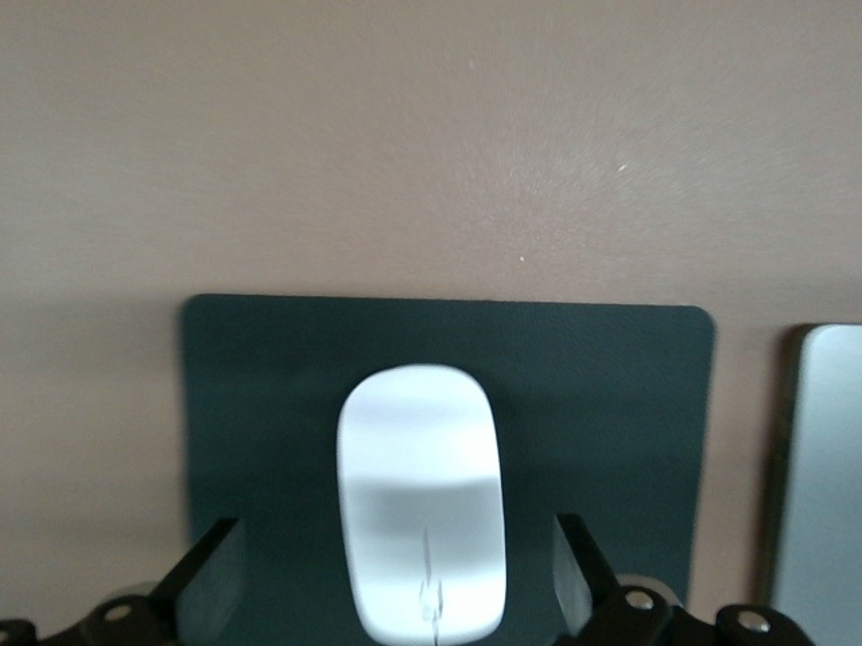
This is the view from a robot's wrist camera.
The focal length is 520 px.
The straight-line distance between the gripper tips and the white mouse at (420, 494) is 2.5 centimeters.
